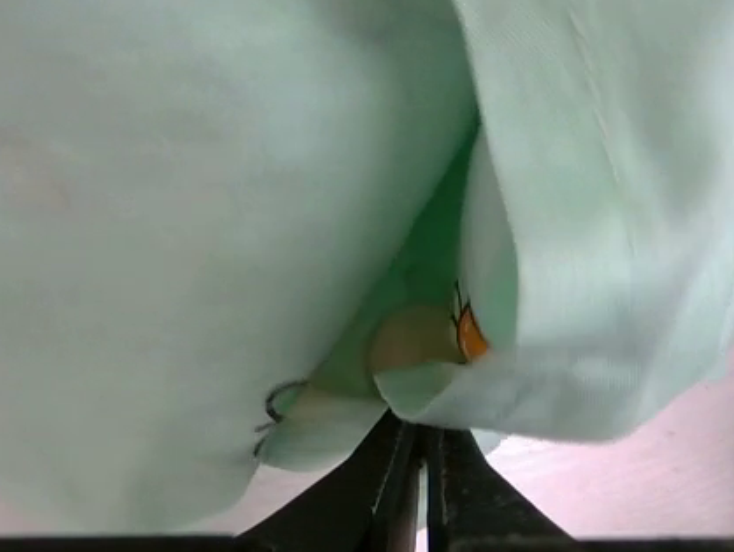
Q1. Estimate how far from the lens the spot at pixel (109,347) is. No need to be exact.
A1. Roughly 163 mm from the viewpoint.

Q2. Estimate how far from the lens the spot at pixel (587,533) is. No need to be exact.
A2. Roughly 218 mm from the viewpoint.

Q3. Estimate how far from the lens the spot at pixel (206,531) is. No need to be exact.
A3. Roughly 185 mm from the viewpoint.

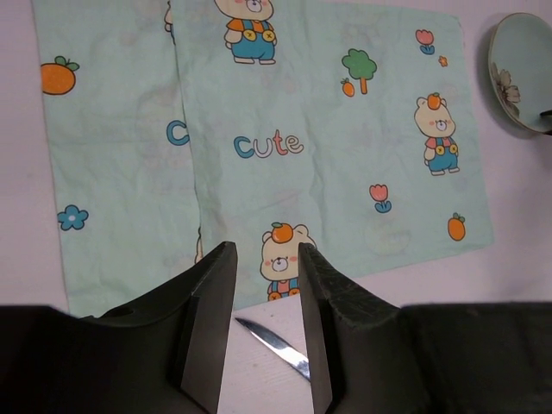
Q4. Estimate how far from the lens the spot at pixel (97,200) is. No need to be exact.
A4. Roughly 327 mm from the viewpoint.

Q5. Estimate how far from the lens the spot at pixel (238,116) is. No need to be exact.
A5. Roughly 380 mm from the viewpoint.

Q6. Estimate how far from the lens the spot at pixel (318,245) is. No need to be exact.
A6. Roughly 405 mm from the viewpoint.

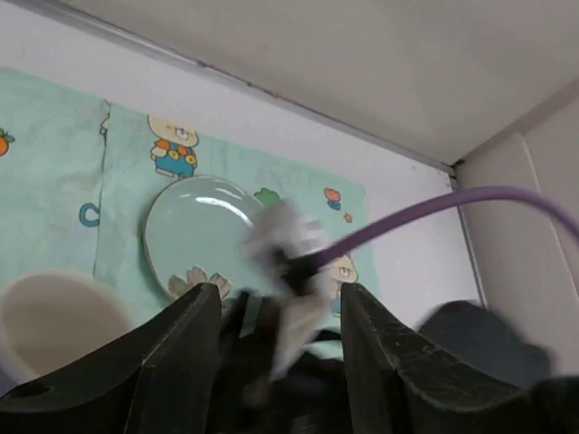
Q7. Estimate how far from the lens the spot at pixel (469,134) is. No need to be exact.
A7. Roughly 1028 mm from the viewpoint.

Q8. Estimate how far from the lens the spot at pixel (522,15) is. No need to be exact.
A8. Roughly 771 mm from the viewpoint.

Q9. Estimate how far from the lens the spot at pixel (529,185) is. No need to be exact.
A9. Roughly 973 mm from the viewpoint.

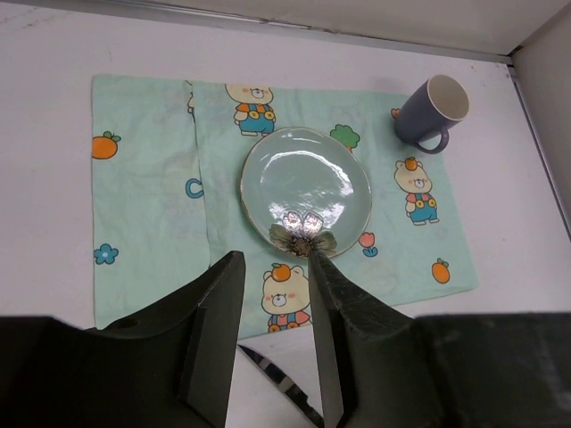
Q10. Estimate how far from the lens the spot at pixel (400,275) is. No need to be exact.
A10. Roughly 525 mm from the viewpoint.

Q11. Estimate how far from the lens the spot at pixel (521,92) is. No need to be exact.
A11. Roughly 779 mm from the viewpoint.

Q12. Estimate how far from the lens the spot at pixel (28,287) is. No need to be exact.
A12. Roughly 368 mm from the viewpoint.

